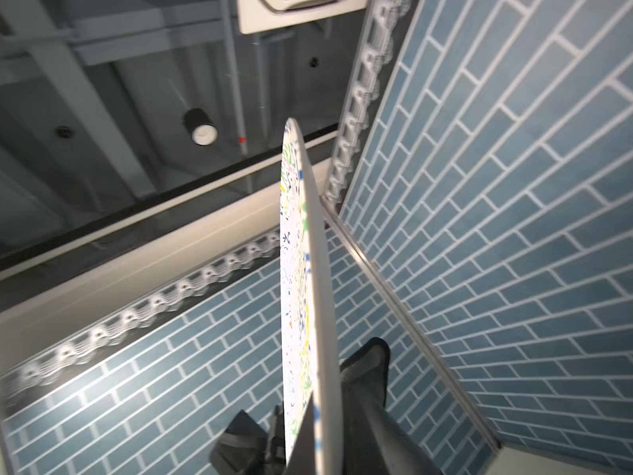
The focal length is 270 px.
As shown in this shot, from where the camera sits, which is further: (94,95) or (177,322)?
(94,95)

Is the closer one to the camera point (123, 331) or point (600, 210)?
point (600, 210)

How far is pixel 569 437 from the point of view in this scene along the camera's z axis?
554 mm

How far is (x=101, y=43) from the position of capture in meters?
1.391

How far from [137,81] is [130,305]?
4.777ft

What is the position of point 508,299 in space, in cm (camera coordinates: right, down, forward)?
(40.5, 12.1, 53.9)

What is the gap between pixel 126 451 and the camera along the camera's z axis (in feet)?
2.094

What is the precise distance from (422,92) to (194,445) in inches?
35.59

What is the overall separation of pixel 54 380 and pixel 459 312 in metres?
1.035

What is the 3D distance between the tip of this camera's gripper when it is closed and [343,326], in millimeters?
784

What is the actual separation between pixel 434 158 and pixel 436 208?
0.107 m

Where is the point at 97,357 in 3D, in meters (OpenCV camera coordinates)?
(-0.568, 0.291, 0.708)

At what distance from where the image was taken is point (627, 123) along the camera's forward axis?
30.4cm

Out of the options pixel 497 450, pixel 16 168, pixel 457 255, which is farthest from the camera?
pixel 16 168

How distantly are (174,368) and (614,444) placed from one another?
0.991m

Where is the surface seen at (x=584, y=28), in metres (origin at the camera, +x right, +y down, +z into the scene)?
(0.313, -0.228, 0.304)

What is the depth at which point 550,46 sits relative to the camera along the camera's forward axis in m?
0.333

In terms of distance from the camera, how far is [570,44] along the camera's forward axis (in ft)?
1.042

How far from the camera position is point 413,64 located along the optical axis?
490mm

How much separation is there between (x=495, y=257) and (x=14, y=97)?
2.197m

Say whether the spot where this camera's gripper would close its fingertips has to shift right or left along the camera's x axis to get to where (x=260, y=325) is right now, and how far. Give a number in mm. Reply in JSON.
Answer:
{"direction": "left", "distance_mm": 169}

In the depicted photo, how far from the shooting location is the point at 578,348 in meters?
0.461

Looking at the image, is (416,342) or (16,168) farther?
(16,168)

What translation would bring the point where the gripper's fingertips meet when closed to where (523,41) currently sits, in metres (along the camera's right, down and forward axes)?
(0.272, -0.297, 0.258)

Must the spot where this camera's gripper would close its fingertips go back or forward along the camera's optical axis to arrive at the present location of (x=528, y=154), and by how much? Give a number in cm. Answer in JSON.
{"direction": "forward", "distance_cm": 30.6}

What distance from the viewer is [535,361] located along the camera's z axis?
54.8 cm

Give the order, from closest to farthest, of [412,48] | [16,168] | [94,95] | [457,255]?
[412,48]
[457,255]
[94,95]
[16,168]
